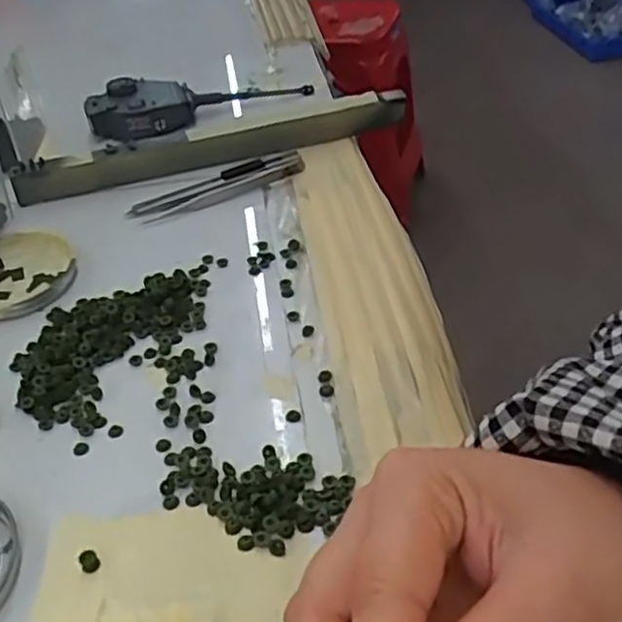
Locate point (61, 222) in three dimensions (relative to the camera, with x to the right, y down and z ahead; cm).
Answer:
(-16.9, -6.0, 48.3)

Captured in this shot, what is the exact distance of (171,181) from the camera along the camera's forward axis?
20.66 inches

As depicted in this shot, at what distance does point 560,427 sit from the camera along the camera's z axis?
229 mm

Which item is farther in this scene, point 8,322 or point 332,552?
point 8,322

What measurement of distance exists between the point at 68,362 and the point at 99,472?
2.92 inches

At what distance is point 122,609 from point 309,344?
6.97 inches

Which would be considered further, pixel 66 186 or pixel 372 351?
pixel 66 186

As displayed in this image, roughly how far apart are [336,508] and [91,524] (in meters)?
0.105

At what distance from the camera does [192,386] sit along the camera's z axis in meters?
0.360

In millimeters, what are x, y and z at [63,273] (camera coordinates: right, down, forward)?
(-153, -23, 440)

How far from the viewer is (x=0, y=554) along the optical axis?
0.969 ft

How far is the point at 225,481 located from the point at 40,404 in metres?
0.111

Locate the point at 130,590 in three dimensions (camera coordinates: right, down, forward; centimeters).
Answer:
(-7.2, 11.1, 28.1)

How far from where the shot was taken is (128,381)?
14.62 inches

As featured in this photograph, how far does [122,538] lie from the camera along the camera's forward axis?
0.984 feet

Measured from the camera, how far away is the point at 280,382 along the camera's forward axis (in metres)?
0.364

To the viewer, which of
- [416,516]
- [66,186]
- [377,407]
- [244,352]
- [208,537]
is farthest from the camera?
[66,186]

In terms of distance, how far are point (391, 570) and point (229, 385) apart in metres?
0.202

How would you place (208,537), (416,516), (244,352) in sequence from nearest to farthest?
(416,516)
(208,537)
(244,352)

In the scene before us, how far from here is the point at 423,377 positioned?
1.177 feet

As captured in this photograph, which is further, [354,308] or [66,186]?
[66,186]

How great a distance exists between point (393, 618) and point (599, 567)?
61 millimetres

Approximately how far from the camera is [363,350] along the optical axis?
14.55 inches
